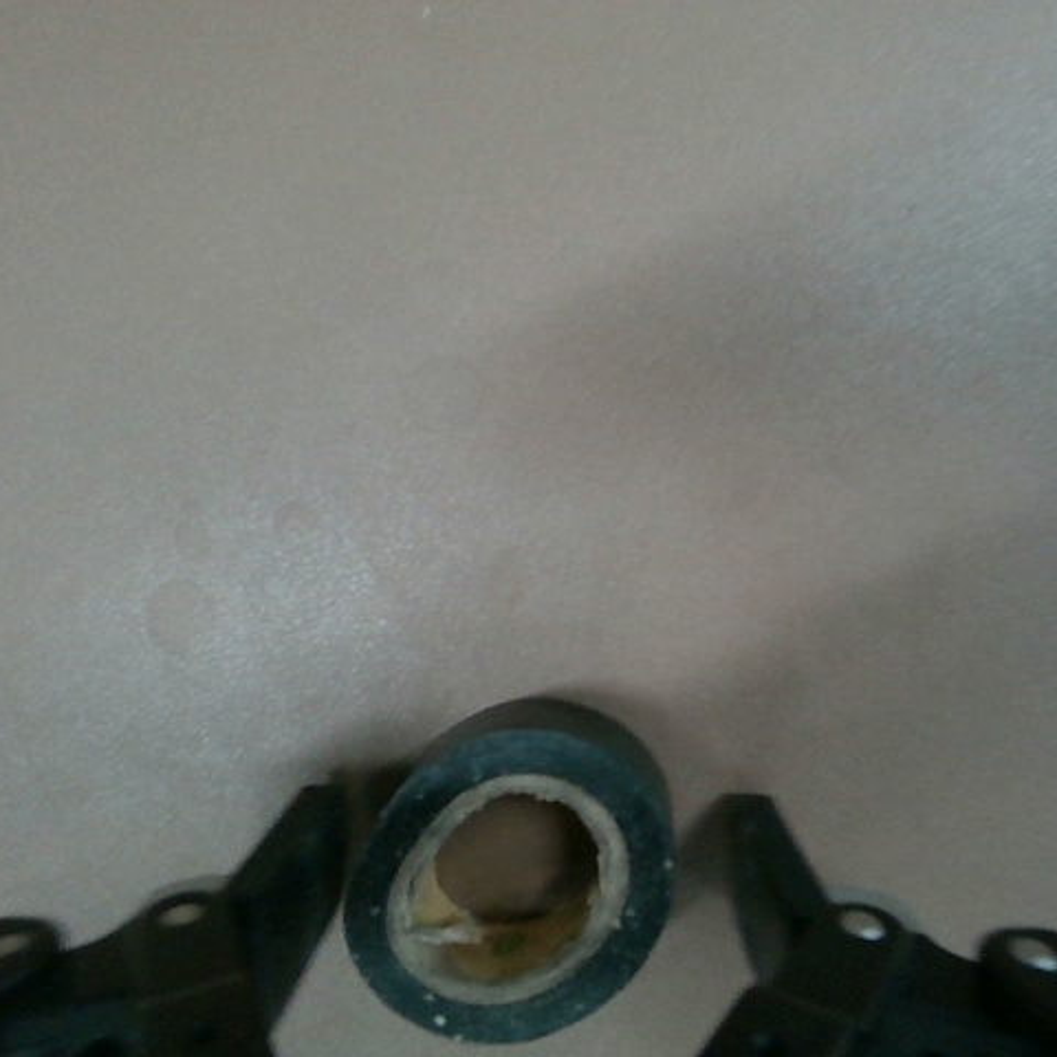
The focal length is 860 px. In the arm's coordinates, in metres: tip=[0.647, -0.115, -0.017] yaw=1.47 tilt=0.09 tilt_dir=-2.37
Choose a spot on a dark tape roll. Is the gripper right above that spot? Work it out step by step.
Dark tape roll: at (516, 895)
Going straight down, the gripper lands at: (534, 860)
Gap right in the image ≈ -0.001 m
Gap up in the image ≈ 0.001 m
Image right, in the arm's axes = (cos(yaw), sin(yaw)) = (cos(1.47), sin(1.47)) = (0.101, 0.995)
Image up, in the arm's axes = (-sin(yaw), cos(yaw)) = (-0.995, 0.101)
Move = gap right × image right + gap up × image up = -0.001 × (0.101, 0.995) + 0.001 × (-0.995, 0.101) = (-0.001, -0.001) m
New position = tip + move = (0.647, -0.115) + (-0.001, -0.001) = (0.646, -0.116) m
Length of the move = √((-0.001)² + (-0.001)²) = 0.001 m
Lined up (within 0.02 m)? 0.001 < 0.02, so yes
